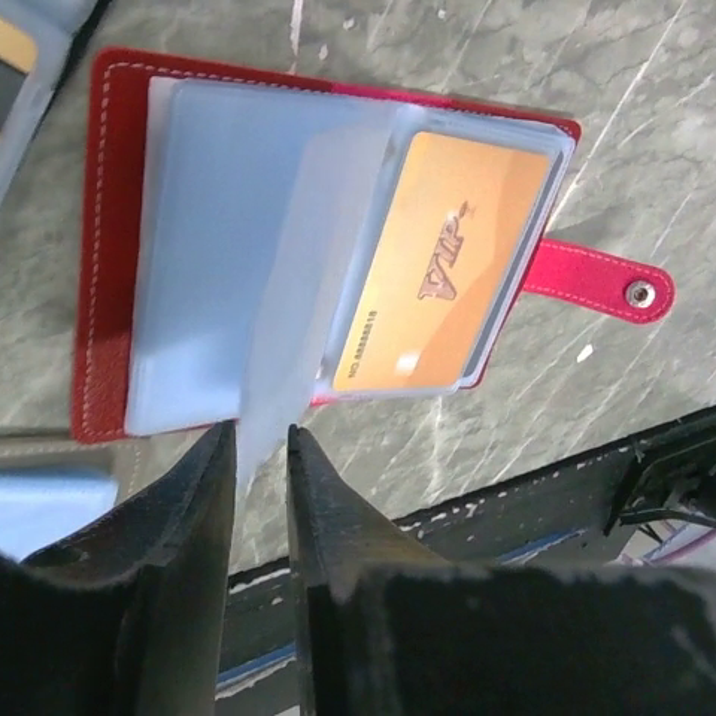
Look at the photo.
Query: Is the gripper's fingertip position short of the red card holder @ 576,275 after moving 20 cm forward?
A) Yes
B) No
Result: B
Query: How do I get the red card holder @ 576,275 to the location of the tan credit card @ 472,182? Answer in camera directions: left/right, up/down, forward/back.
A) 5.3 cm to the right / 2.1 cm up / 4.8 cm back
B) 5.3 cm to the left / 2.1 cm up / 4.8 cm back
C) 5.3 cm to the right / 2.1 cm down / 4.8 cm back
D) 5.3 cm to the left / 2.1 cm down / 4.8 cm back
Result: B
